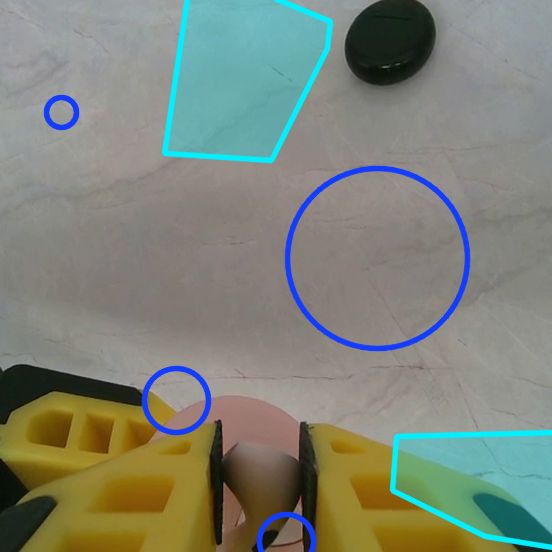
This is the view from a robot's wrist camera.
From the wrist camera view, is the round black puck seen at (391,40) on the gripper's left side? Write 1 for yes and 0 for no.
0
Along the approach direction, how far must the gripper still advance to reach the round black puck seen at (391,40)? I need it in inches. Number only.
8
